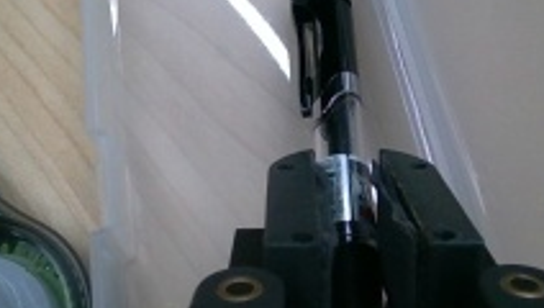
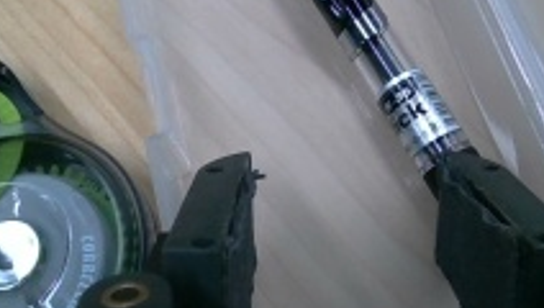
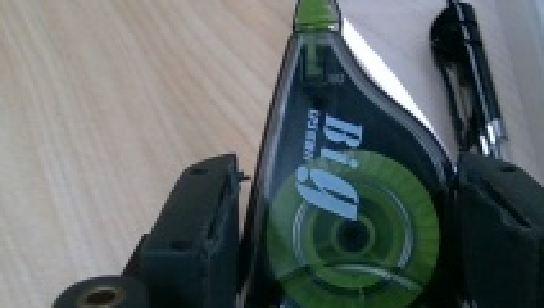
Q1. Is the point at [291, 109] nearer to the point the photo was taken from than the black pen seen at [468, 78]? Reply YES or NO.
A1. YES

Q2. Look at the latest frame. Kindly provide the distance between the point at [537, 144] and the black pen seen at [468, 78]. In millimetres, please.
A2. 29

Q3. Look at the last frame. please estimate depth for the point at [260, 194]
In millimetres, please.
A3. 94

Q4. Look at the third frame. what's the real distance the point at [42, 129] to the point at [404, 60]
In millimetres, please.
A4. 118

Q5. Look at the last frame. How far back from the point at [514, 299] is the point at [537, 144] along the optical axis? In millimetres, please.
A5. 90

